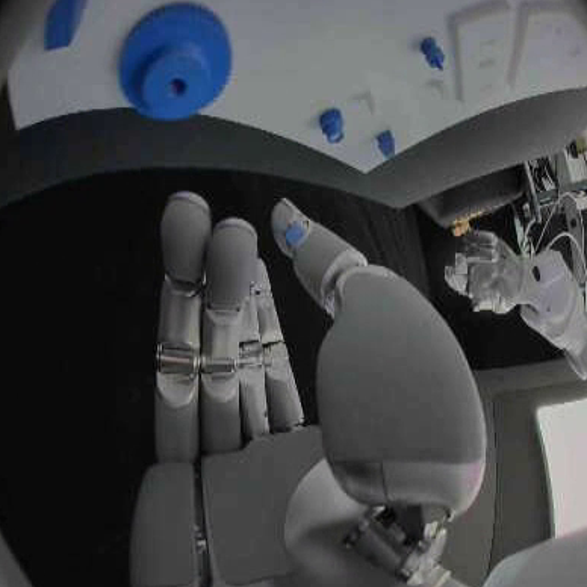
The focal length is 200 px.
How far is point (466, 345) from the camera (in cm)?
218.4
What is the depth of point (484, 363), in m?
2.039
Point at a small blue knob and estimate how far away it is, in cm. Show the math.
Position in the image: (332, 121)
Endpoints: (331, 109), (331, 142)
Size in pixels = 142 − 109 = 33 px
True size ≈ 2.5 cm
Distance = focal length × true size / size in pixels = 200 × 2.5 / 33 = 15.2 cm
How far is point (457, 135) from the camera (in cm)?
22.2
